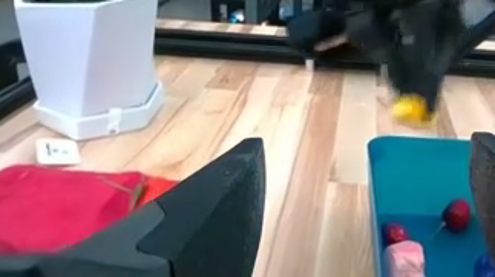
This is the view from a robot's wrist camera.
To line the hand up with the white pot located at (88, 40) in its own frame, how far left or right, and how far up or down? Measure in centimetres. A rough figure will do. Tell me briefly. Move the gripper 23 cm left and 8 cm down.
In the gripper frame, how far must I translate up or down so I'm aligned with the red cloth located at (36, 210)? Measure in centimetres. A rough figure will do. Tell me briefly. Go 18 cm down.
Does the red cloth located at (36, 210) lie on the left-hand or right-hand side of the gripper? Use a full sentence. Measured against the claw, the red cloth located at (36, 210) lies left.
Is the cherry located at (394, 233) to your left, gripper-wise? no
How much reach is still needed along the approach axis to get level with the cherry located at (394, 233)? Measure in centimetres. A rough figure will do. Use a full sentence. Looking down the gripper's axis, the fingertips are behind the cherry located at (394, 233) by 21 cm.
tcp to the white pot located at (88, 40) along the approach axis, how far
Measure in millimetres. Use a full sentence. To be level with the white pot located at (88, 40), the gripper must still advance 353 mm.
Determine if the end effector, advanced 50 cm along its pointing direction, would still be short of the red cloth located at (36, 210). no
